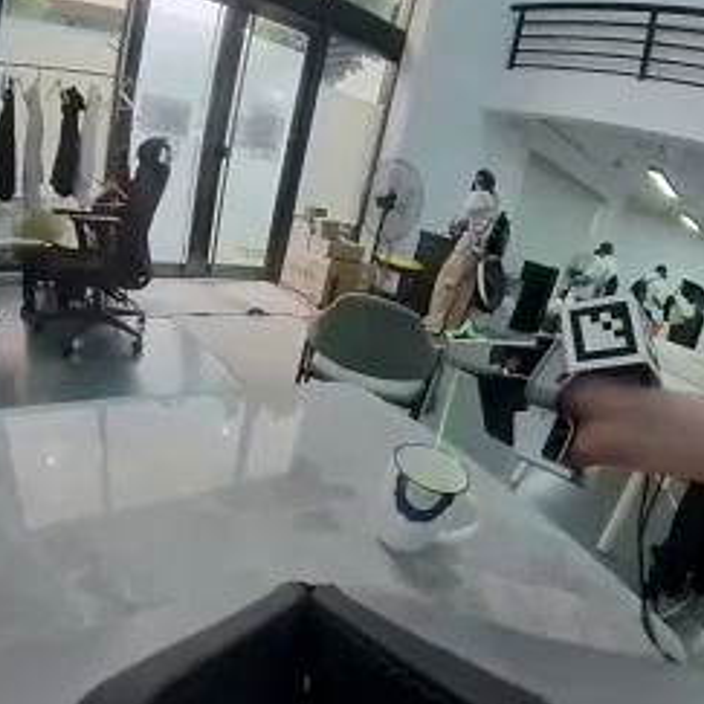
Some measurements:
[request] What's the cup at <424, 505>'s width?
[reply] About 89 mm
[request] Please report the distance between the lens and the cup at <424, 505>.
[reply] About 380 mm
